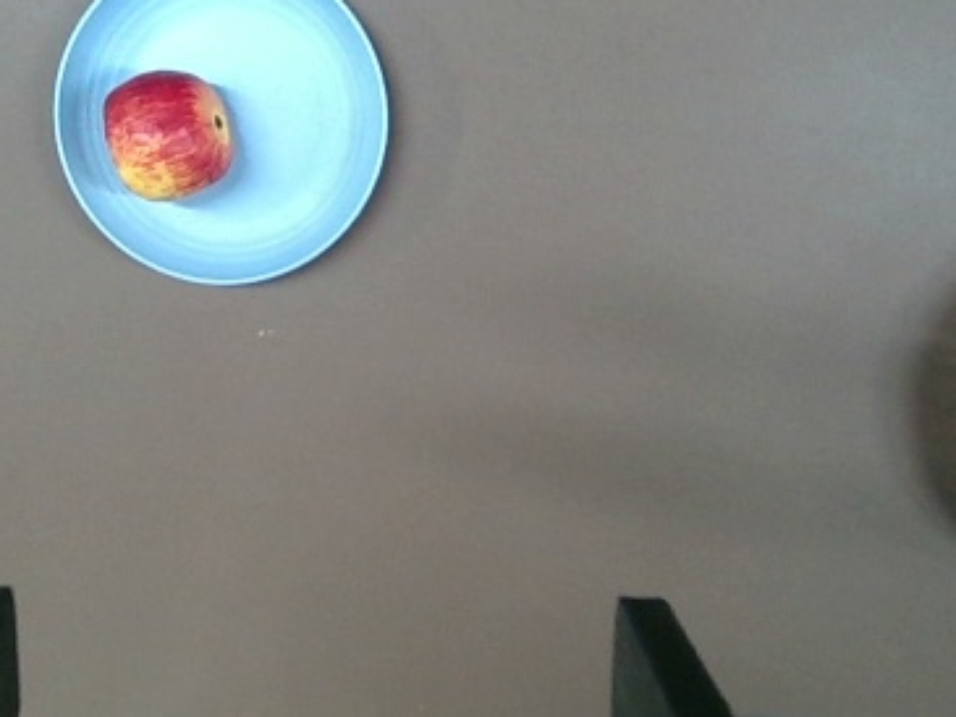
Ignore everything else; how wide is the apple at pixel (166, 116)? around 69 mm
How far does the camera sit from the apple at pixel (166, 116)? around 552 mm
